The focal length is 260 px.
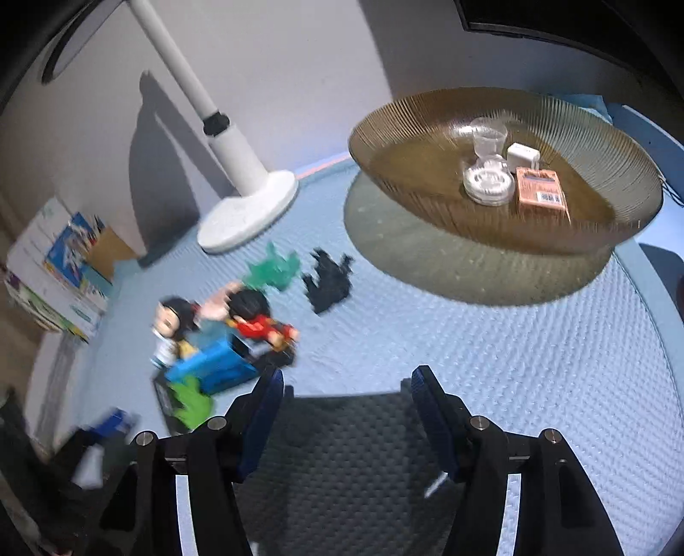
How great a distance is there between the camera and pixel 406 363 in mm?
149

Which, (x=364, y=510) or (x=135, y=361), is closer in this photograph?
(x=364, y=510)

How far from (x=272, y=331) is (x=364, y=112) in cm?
33.9

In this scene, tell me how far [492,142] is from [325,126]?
242 mm

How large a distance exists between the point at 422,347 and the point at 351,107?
0.350 metres

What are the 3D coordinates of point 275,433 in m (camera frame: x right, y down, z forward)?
(-0.044, 0.086, 0.150)

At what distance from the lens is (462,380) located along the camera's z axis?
13.2 cm

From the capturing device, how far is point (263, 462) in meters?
0.139

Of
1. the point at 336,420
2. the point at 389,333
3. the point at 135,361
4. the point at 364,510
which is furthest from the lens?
the point at 135,361

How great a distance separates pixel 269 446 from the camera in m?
0.145

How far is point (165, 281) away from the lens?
12.59 inches

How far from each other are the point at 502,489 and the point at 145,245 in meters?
0.672

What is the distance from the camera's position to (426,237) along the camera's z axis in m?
0.199

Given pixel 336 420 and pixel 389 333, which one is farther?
pixel 389 333

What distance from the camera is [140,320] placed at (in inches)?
11.59

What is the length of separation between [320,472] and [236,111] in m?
0.437

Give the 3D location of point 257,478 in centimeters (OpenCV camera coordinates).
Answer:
(-5.6, 11.5, 13.3)

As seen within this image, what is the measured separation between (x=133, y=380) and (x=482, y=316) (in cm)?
36.4

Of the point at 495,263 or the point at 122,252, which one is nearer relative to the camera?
the point at 495,263

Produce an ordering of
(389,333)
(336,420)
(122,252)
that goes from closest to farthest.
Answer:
(336,420)
(389,333)
(122,252)

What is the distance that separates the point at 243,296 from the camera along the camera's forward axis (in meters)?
0.191

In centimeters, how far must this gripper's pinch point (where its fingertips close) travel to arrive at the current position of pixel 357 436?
4.1

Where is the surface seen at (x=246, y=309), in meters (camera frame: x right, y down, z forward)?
(-0.072, 0.008, 0.186)

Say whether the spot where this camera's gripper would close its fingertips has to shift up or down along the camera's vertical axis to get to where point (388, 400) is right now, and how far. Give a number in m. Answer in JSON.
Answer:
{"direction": "down", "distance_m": 0.021}

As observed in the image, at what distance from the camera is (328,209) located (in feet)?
0.867

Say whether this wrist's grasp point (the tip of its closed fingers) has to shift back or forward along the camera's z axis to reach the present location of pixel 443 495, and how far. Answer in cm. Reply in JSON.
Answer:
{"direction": "back", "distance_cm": 3.1}

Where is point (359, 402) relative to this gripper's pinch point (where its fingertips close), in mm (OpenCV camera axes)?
(8, 24, 16)
